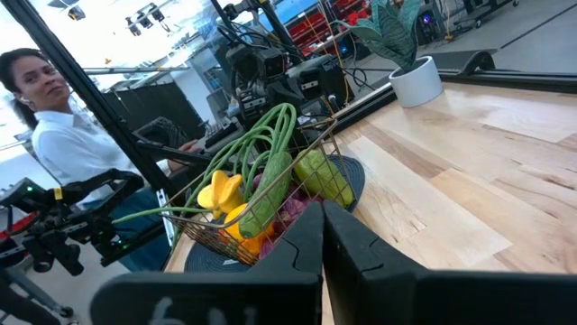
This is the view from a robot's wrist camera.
farther from viewpoint the spot at <513, 218> vs the spot at <256, 248> = spot at <256, 248>
camera-to-spot at <533, 168> distance (cm) = 30.1
camera-to-spot at <430, 146> distance (cm) = 43.1
depth margin the spot at <477, 220> over the spot at <370, 247> (cm) = 21.5
lens-to-spot at <251, 63> distance (cm) = 59.3
spatial distance the spot at <251, 63> to the spot at <477, 220> (cm) = 48.2
